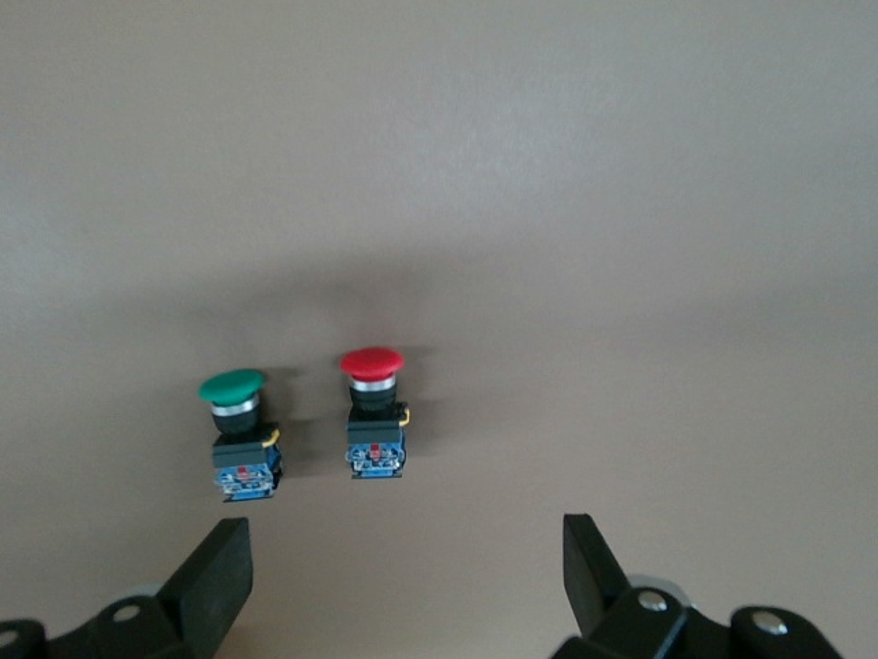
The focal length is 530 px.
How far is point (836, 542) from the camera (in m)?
0.40
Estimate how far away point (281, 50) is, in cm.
30.2
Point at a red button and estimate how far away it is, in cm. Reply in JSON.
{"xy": [371, 364], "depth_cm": 32.5}
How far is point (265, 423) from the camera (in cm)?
35.7
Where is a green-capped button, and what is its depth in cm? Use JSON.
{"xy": [227, 390], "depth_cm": 32.1}
